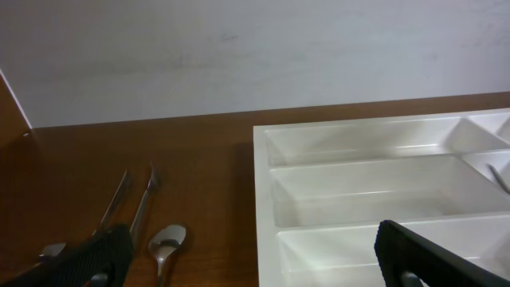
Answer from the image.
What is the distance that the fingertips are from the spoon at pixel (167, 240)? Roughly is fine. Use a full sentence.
Right now, the spoon at pixel (167, 240) is 25 centimeters from the gripper tips.

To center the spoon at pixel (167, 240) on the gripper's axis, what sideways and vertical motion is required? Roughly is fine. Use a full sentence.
It's 10 centimeters to the left and 16 centimeters down in the gripper's frame.

